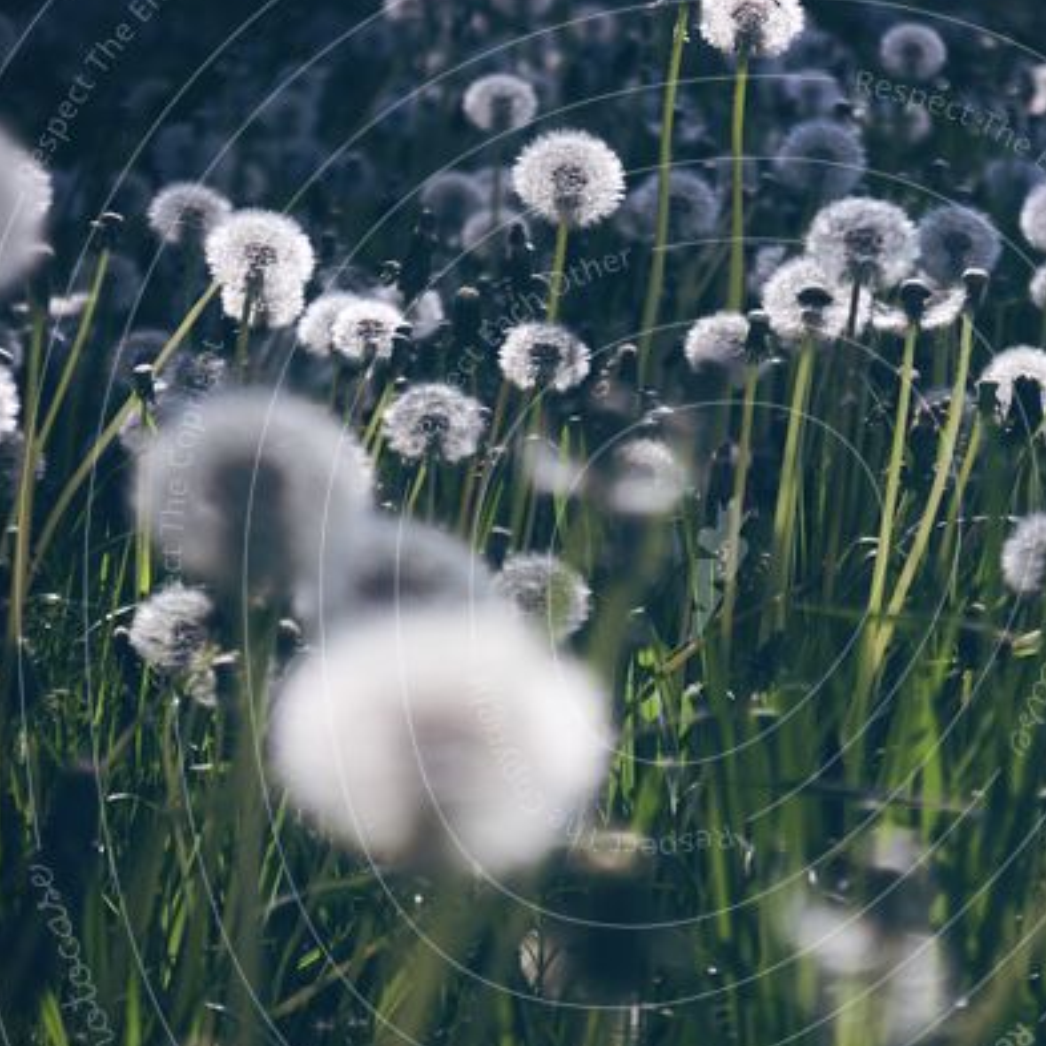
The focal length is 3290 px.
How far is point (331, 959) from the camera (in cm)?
42.5
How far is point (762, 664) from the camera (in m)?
0.459
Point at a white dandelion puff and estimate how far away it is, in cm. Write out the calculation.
Position in the image: (440, 741)
Edge pixels: (270, 727), (610, 754)
Apparent size = √((610 − 270)² + (754 − 727)²) = 341 px
Actual size ≈ 4.5 cm
Distance from the camera = focal length × actual size / apparent size = 3290 × 4.5 / 341 = 43.4 cm
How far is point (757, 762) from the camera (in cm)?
44.2
